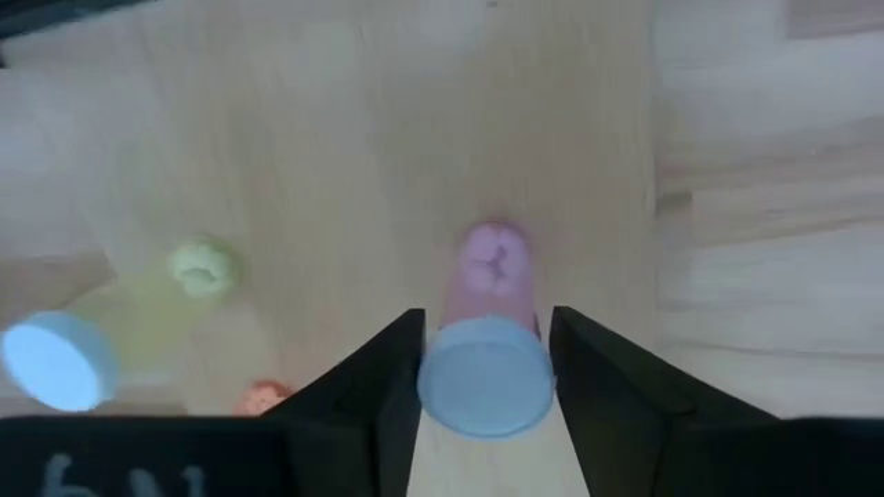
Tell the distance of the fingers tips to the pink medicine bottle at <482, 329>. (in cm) 2.5
